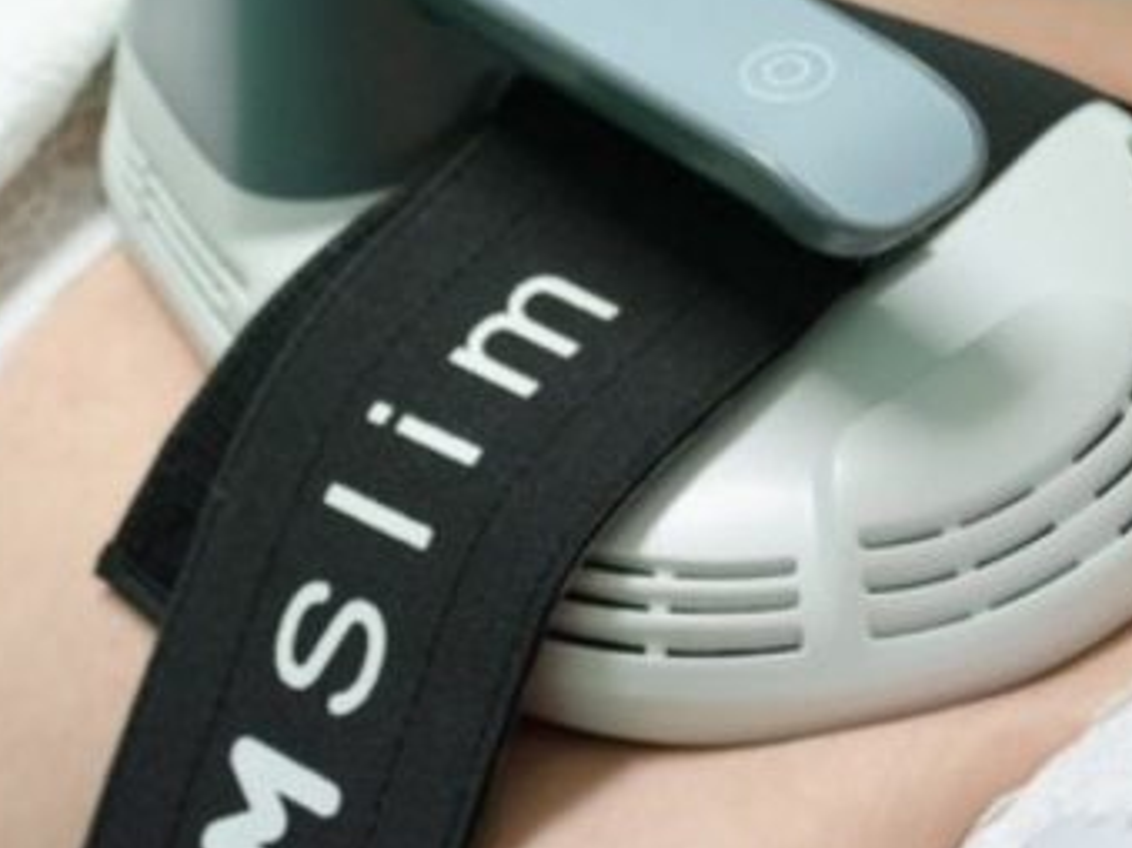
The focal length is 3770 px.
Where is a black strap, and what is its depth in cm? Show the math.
Location: (232, 385)
Endpoints: (101, 565), (1063, 75)
Size in pixels = sqrt((1063 - 101)**2 + (565 - 75)**2) = 1080 px
Real size ~ 22.4 cm
Depth = focal length * real size / size in pixels = 3770 * 22.4 / 1080 = 78.2 cm
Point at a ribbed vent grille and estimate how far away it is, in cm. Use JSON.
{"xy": [1050, 505], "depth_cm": 74.0}
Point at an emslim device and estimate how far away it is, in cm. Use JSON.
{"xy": [776, 95], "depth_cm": 72.3}
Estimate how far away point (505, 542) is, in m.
0.732
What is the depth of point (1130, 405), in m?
0.750
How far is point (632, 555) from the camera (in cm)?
73.4
